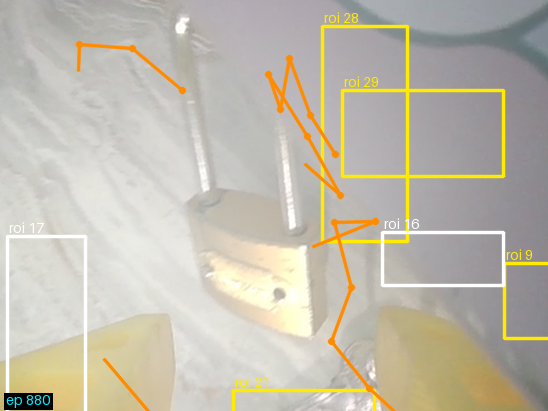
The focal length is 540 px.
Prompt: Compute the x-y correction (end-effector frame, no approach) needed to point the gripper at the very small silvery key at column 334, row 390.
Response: Right by 0.013 meters / down by 0.031 meters

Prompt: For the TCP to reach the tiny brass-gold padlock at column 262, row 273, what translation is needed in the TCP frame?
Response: Left by 0.002 meters / up by 0.001 meters / forward by 0.016 meters

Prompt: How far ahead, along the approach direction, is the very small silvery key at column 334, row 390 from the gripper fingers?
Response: About 0.014 meters

